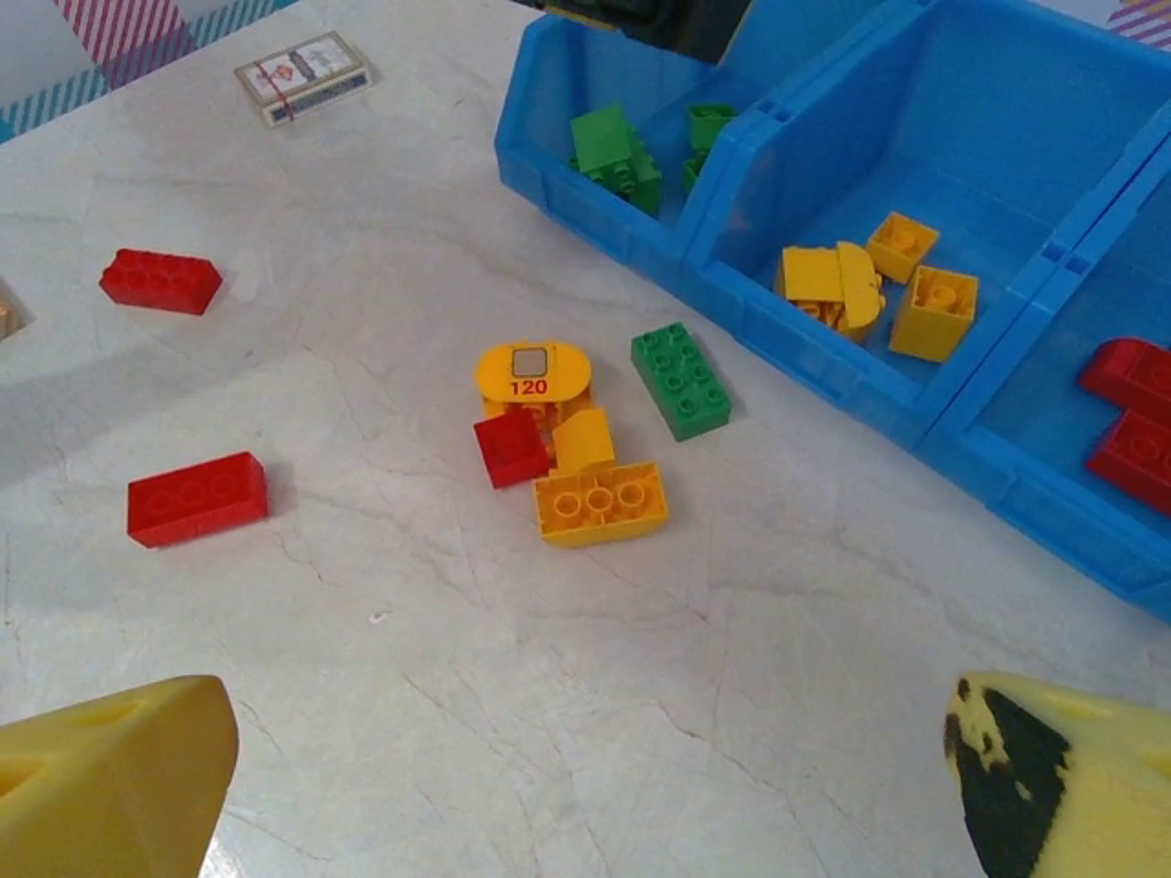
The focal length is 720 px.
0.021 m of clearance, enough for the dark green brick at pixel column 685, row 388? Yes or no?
no

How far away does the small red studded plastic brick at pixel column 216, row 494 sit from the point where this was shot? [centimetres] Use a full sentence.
The estimated depth of the small red studded plastic brick at pixel column 216, row 494 from the camera is 36.7 cm.

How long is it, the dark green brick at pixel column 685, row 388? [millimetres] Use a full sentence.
The real-world length of the dark green brick at pixel column 685, row 388 comes to approximately 65 mm.

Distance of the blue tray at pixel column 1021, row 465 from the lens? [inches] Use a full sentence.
The blue tray at pixel column 1021, row 465 sits 12.5 in from the camera.

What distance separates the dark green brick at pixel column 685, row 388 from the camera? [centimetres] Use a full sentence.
Relative to the camera, the dark green brick at pixel column 685, row 388 sits at a depth of 39.3 cm.

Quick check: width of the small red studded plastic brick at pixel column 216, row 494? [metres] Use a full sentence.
The real-world width of the small red studded plastic brick at pixel column 216, row 494 is close to 0.035 m.

